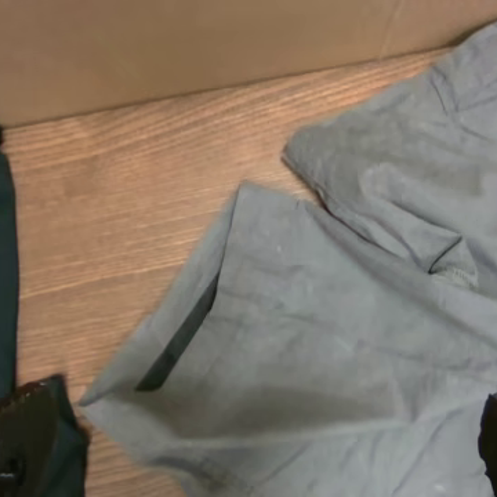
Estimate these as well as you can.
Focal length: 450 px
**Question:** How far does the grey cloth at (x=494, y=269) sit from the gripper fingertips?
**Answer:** About 35.8 centimetres

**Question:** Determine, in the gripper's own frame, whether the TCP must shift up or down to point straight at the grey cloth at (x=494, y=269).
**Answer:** Down

